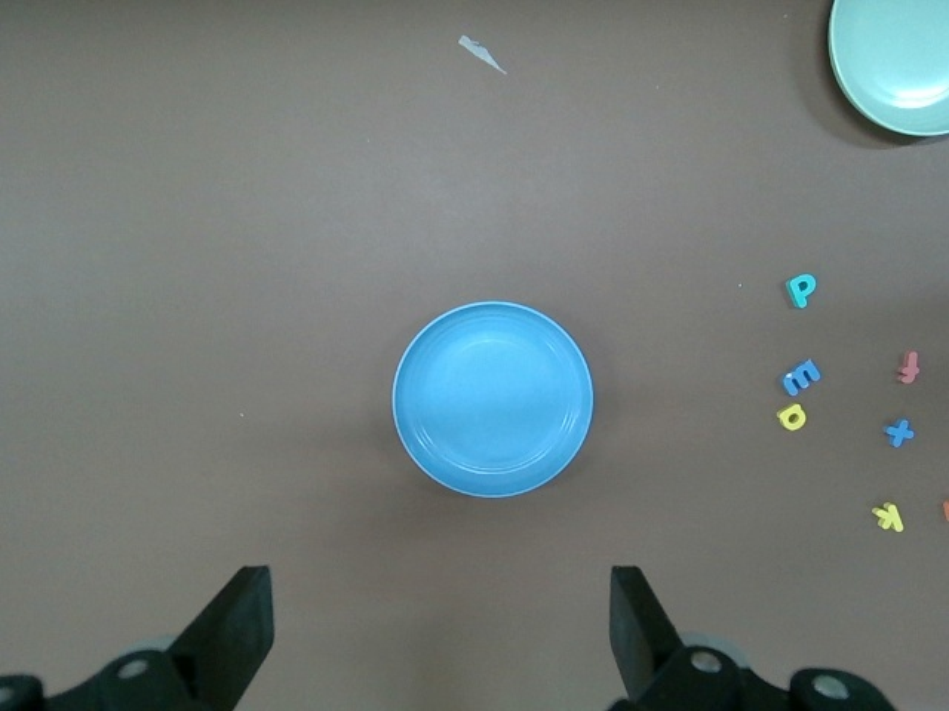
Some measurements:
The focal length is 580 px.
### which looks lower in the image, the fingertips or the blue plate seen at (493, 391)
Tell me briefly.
In the image, the fingertips appear lower than the blue plate seen at (493, 391).

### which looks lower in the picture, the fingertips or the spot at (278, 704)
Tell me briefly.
The spot at (278, 704) is lower in the picture.

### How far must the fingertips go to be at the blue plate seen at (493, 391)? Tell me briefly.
16.5 inches.

